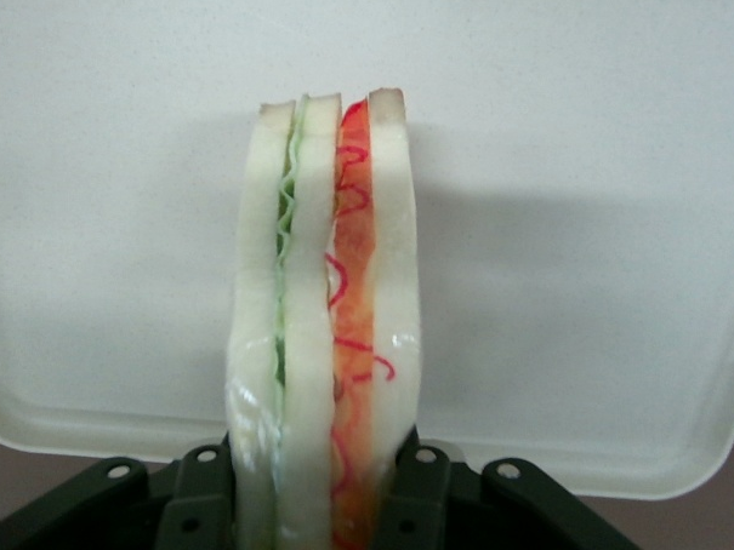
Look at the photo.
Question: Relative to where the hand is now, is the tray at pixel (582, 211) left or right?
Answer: right

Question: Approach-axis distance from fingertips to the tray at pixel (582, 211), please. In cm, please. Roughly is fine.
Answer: 5

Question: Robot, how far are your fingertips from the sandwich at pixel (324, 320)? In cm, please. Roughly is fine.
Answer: 6

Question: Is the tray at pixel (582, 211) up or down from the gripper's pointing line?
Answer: up

